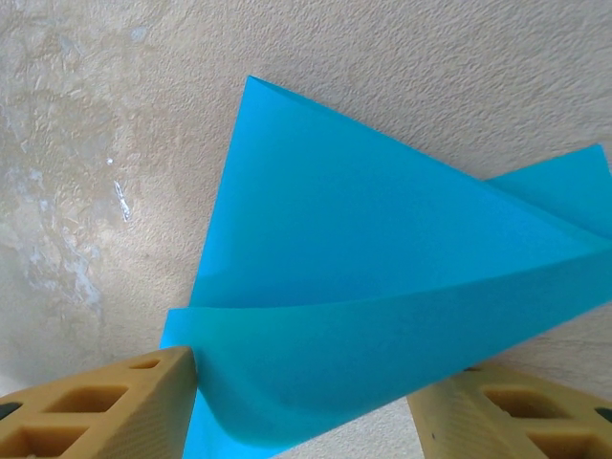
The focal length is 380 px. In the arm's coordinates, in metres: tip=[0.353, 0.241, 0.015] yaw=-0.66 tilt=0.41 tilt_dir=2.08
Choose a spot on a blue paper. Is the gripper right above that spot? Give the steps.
Blue paper: pixel (366, 270)
Where the gripper would land: (306, 363)
Error right in the image ≈ 0.013 m
Error up in the image ≈ 0.027 m
Image right, in the arm's axes = (cos(yaw), sin(yaw)) = (cos(-0.66), sin(-0.66)) = (0.790, -0.613)
Image up, in the arm's axes = (-sin(yaw), cos(yaw)) = (0.613, 0.790)
Move = error right × image right + error up × image up = 0.013 × (0.790, -0.613) + 0.027 × (0.613, 0.790) = (0.027, 0.013) m
New position = tip + move = (0.353, 0.241) + (0.027, 0.013) = (0.380, 0.254) m
Length of the move = √(0.027² + 0.013²) = 0.030 m
Lined up (within 0.02 m)? 0.030 ≥ 0.02, so no
